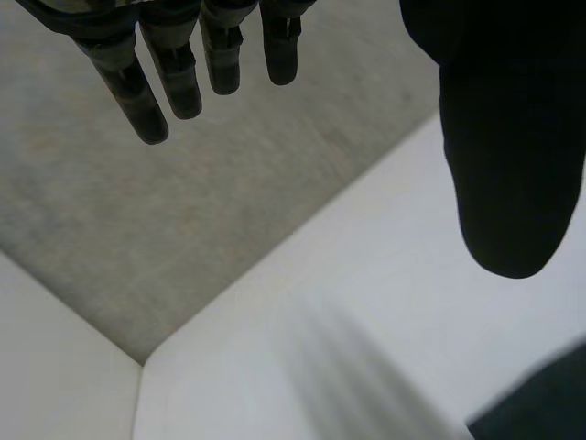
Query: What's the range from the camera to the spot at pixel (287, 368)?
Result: 469 millimetres
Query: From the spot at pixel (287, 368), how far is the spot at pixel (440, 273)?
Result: 230 millimetres
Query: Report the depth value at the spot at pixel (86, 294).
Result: 670 millimetres
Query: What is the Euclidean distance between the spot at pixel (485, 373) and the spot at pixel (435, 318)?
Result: 81 millimetres
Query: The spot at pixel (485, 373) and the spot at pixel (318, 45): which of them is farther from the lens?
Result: the spot at pixel (318, 45)
